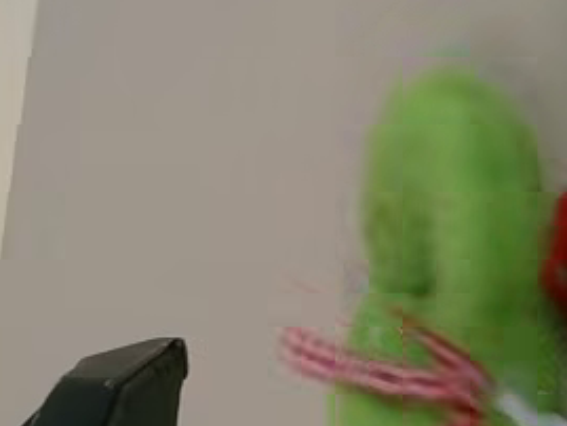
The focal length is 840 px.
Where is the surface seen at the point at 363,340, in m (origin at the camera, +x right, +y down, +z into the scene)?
(0.014, 0.023, 0.149)

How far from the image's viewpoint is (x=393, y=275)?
0.143 metres

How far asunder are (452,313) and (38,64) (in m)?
0.299

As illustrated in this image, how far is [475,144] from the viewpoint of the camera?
0.424 feet

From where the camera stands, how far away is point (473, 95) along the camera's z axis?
0.136 metres

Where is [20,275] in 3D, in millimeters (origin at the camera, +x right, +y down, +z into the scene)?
(-111, 27, 357)

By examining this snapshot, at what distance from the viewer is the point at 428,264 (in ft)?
0.444

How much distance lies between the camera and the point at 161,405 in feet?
0.297

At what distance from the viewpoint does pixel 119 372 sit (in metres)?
0.083

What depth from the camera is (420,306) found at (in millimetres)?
136

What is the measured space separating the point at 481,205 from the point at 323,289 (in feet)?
0.195

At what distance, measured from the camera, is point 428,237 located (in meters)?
0.134

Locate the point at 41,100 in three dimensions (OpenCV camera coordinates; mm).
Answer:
(-104, -48, 372)

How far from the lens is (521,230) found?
126 mm
